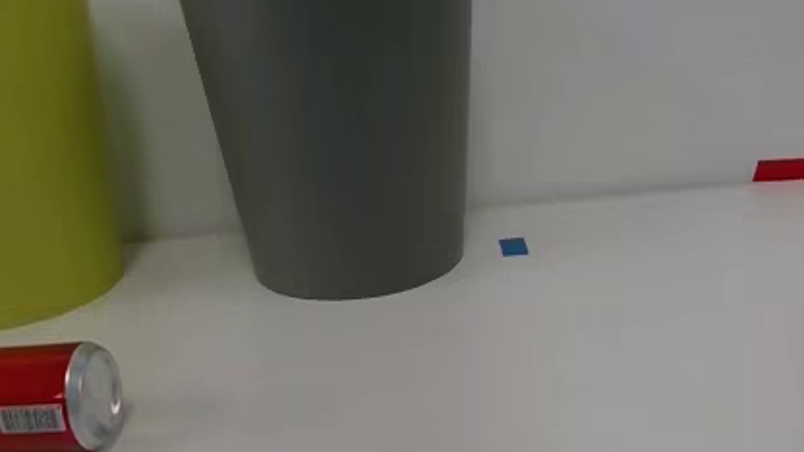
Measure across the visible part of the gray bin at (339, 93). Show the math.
Physical size ≈ 16.5 cm
Edge pixels: (217, 127), (467, 90)
Size in the image = √((467 − 217)² + (127 − 90)²) = 253 px
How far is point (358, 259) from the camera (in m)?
0.49
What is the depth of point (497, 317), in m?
0.46
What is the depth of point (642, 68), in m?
0.61
